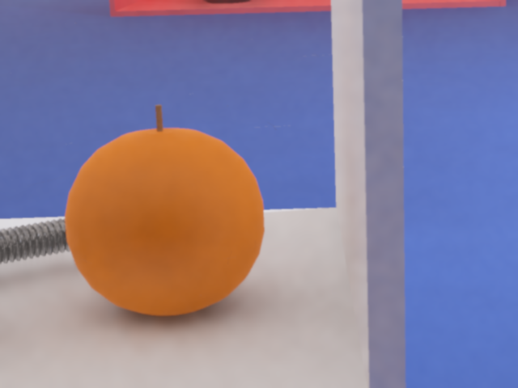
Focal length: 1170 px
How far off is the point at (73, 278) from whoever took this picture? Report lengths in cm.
approx. 51.2 centimeters

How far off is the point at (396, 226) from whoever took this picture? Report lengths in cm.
approx. 36.6 centimeters

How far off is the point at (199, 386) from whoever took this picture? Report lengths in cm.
approx. 39.5 centimeters

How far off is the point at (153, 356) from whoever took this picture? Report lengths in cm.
approx. 42.3 centimeters

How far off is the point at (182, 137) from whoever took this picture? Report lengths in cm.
approx. 44.7 centimeters

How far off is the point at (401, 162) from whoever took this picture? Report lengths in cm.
approx. 36.0 centimeters

